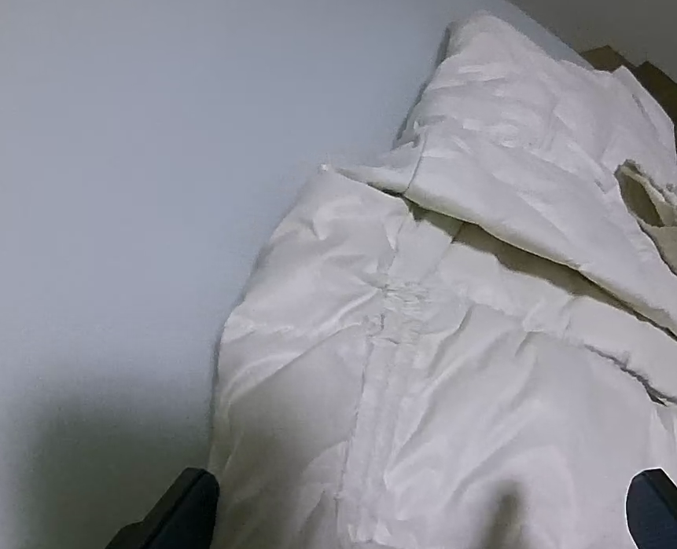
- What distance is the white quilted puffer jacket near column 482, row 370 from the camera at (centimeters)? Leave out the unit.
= 15.8
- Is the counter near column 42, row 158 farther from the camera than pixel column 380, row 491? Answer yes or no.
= yes
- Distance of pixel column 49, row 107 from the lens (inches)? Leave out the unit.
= 8.4
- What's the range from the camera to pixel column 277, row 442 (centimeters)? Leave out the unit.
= 12.3
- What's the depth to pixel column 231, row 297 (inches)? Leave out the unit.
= 7.8
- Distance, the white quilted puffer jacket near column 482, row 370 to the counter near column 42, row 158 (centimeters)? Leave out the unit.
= 21.5
